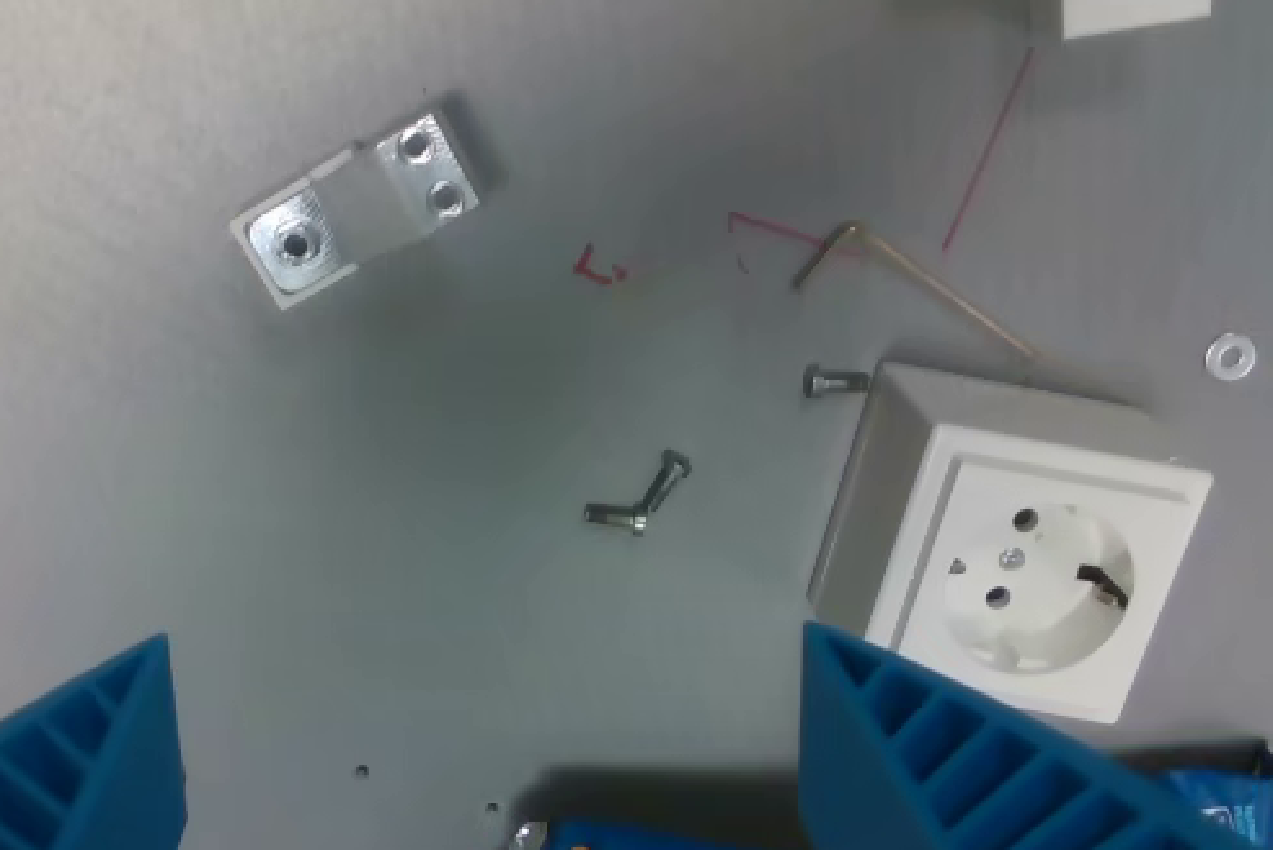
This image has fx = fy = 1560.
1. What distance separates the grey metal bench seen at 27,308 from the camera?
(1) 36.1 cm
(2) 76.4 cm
1
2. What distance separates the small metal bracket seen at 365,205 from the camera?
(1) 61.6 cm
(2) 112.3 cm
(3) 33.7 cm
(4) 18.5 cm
3
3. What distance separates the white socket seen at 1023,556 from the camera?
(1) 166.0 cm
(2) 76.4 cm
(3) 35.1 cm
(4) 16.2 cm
3
